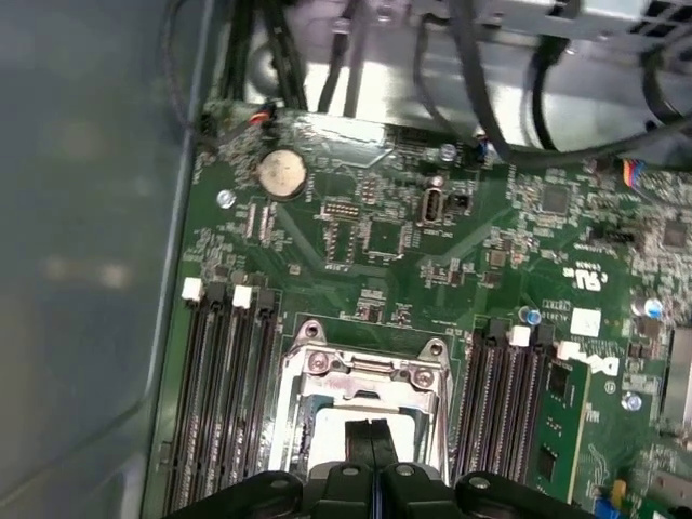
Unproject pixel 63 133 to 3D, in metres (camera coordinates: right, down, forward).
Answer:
(-0.069, -0.032, 0.105)

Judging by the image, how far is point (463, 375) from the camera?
7.51 inches

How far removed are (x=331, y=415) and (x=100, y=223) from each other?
0.378 ft

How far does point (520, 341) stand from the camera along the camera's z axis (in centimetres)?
17.4

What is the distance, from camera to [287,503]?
0.098 meters

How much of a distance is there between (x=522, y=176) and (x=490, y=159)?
0.017 meters

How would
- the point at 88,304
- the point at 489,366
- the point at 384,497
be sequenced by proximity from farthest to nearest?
the point at 489,366, the point at 88,304, the point at 384,497

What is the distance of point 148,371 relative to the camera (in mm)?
179

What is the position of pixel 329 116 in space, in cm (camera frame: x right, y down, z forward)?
(-0.6, -6.6, 19.1)

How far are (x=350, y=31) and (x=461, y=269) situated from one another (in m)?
0.124

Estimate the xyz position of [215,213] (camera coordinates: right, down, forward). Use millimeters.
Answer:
(-57, -22, 190)

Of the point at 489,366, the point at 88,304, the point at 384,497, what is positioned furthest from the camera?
the point at 489,366

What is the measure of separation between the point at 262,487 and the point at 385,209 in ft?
0.413

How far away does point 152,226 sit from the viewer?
16.4 cm

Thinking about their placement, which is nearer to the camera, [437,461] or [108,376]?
[108,376]

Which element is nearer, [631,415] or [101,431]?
[101,431]

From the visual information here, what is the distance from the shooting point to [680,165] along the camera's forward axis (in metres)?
0.207

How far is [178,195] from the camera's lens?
7.21 inches

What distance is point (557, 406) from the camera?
174mm

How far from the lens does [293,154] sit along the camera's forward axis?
7.26 inches

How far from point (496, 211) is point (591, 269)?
0.051m

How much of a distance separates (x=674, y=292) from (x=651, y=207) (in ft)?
0.133

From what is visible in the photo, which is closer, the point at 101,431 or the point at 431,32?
the point at 101,431
